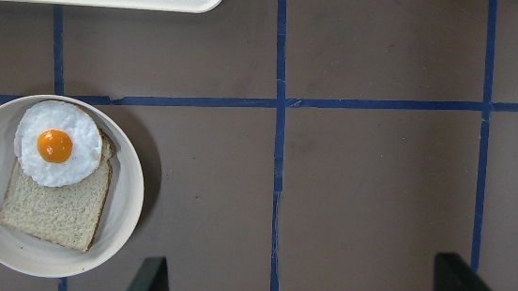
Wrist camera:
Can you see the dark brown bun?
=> no
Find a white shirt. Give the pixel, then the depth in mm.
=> The camera can't see the white shirt from here.
